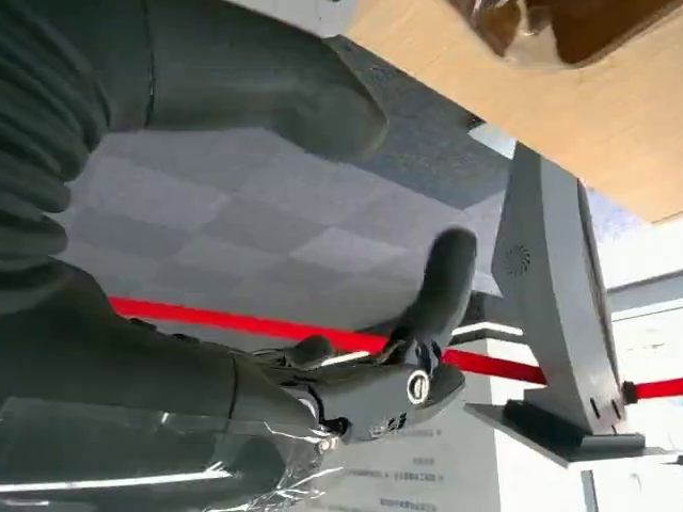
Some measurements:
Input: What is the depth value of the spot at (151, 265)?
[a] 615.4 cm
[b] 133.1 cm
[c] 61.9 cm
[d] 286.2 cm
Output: [d]
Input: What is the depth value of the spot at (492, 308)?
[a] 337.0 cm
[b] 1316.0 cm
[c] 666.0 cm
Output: [a]
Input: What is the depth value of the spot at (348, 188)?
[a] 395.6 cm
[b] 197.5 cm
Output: [b]
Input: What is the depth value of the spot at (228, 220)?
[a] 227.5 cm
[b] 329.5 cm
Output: [a]
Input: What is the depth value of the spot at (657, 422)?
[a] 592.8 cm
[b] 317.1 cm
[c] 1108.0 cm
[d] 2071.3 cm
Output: [b]
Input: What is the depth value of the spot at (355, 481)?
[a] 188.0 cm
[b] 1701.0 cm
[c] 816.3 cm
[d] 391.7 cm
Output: [d]
